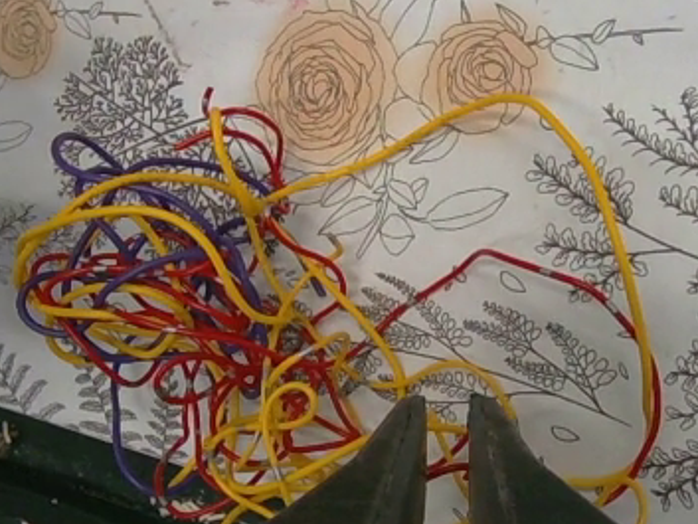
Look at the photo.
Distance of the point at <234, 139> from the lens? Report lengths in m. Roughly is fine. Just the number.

0.21

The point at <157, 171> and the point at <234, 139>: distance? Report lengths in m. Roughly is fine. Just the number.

0.03

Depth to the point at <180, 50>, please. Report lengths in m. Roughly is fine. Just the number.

0.22

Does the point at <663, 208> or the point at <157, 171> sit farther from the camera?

point at <157, 171>

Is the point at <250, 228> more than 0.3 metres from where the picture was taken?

no

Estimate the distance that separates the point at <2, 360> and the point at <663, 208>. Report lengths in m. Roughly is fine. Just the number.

0.20

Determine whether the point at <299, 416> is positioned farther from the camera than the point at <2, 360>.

no

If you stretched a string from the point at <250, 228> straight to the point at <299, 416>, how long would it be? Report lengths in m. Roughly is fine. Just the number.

0.05

